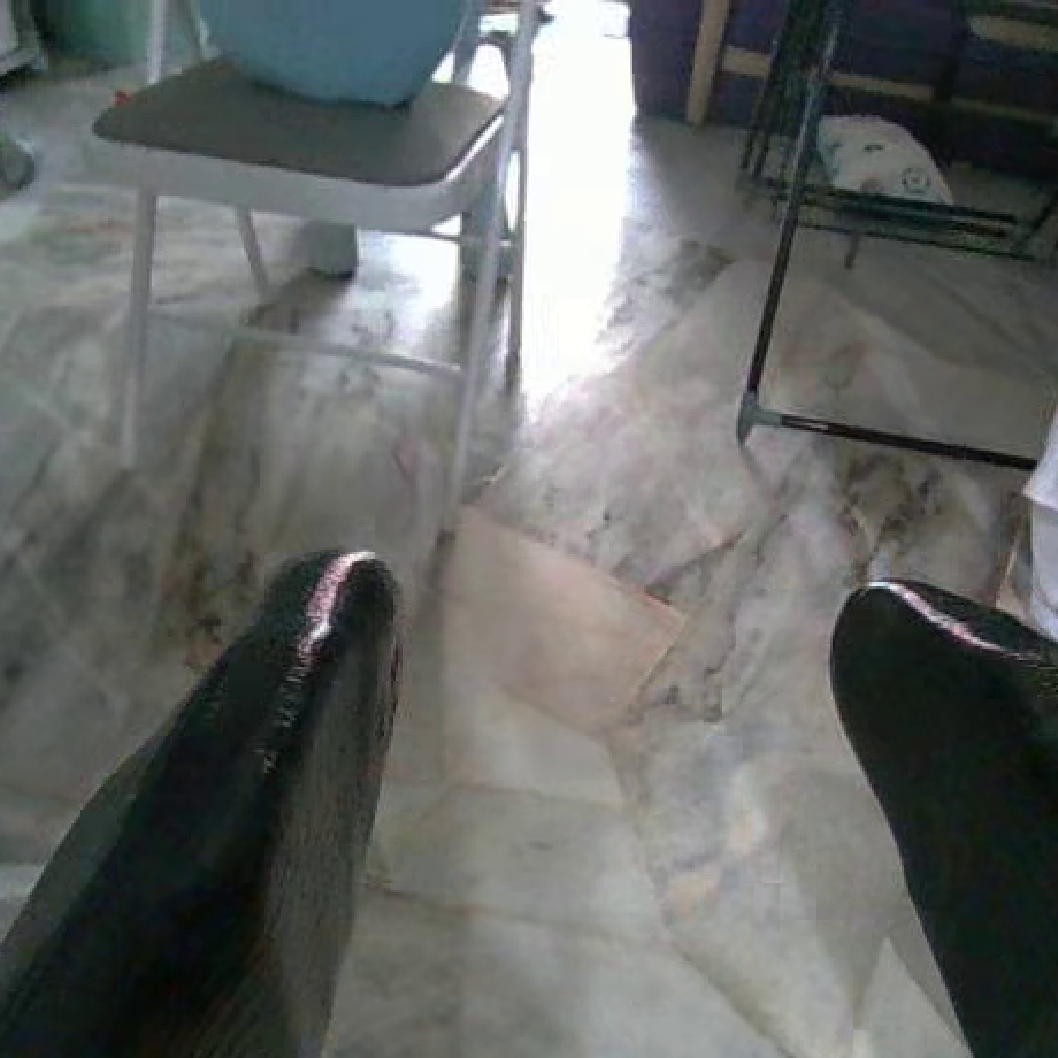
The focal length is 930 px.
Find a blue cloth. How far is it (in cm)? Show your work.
Location: (371, 51)
Opposite edges: (224, 52), (445, 52)
Apparent span = 445 - 224 = 221 px
Physical span ≈ 22.7 cm
Distance from the camera = focal length × physical span / apparent span = 930 × 22.7 / 221 = 95.5 cm
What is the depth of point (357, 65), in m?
0.941
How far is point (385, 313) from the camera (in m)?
1.373
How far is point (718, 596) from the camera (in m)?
1.056
